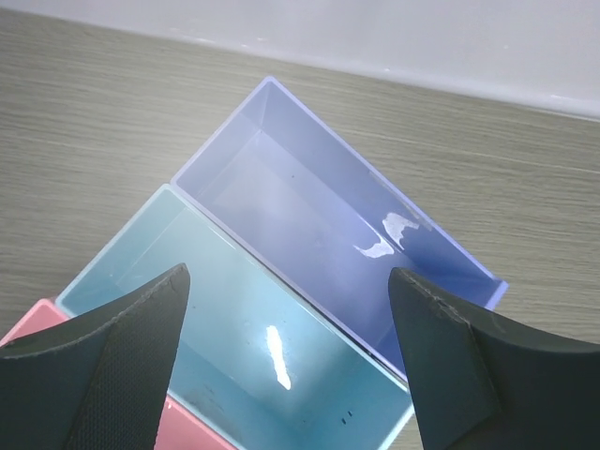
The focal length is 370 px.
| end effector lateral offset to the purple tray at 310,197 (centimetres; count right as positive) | 1.0 |
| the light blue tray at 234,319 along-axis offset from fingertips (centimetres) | 2.9 |
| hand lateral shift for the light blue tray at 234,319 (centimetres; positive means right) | -4.1 |
